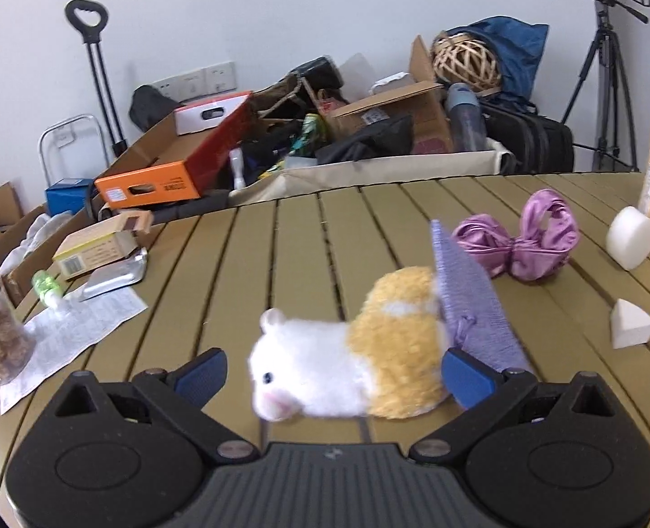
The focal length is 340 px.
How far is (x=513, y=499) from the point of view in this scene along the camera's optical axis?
0.130ft

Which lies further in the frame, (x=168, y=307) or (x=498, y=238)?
(x=168, y=307)

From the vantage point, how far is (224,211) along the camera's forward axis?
18.99 inches

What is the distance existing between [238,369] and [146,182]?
16.59 inches

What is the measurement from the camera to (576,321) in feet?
0.703

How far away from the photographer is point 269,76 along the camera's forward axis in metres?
0.869

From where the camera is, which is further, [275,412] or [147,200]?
[147,200]

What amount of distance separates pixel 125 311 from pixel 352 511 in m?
0.337

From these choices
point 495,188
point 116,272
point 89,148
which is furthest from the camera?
point 89,148

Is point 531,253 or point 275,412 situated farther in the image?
point 531,253

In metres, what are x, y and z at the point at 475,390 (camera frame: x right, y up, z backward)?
(0.051, -0.043, -0.100)

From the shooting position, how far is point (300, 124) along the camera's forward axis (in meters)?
0.606

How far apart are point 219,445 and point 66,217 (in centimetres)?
98.6

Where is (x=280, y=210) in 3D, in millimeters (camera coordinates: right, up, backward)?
(-62, 73, -457)

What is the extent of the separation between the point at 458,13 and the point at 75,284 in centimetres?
115.7

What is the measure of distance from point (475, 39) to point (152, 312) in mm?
987

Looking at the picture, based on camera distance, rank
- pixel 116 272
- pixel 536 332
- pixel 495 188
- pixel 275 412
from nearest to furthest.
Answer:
pixel 275 412, pixel 536 332, pixel 116 272, pixel 495 188

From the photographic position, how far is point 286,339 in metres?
0.182

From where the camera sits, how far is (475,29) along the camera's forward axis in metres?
0.719

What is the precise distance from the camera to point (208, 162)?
0.540 metres

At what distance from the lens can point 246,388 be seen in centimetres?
21.5

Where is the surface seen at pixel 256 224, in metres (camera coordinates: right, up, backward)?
(-0.088, 0.050, -0.429)

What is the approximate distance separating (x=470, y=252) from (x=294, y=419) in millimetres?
187
